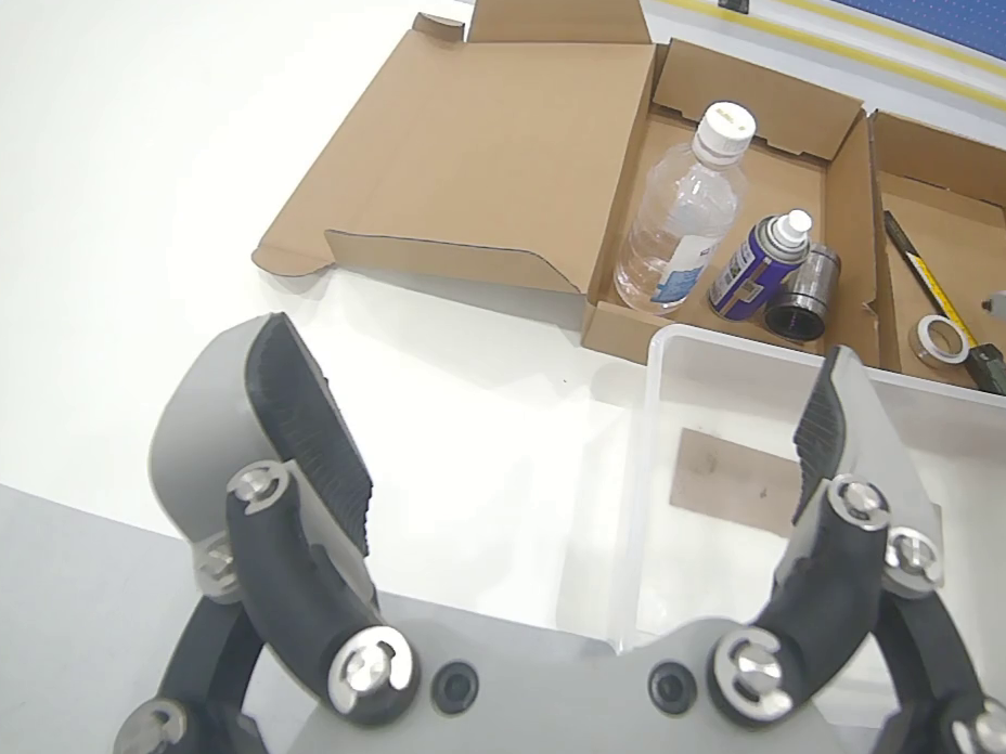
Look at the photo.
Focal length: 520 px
> whats closer to the camera the can or the bottle
(1) the bottle
(2) the can
(1) the bottle
> Camera distance of the cylinder?
(1) 11.4cm
(2) 26.9cm
(3) 17.5cm
(4) 41.3cm
(4) 41.3cm
> I need the width of the can.
(1) 6.9cm
(2) 4.0cm
(2) 4.0cm
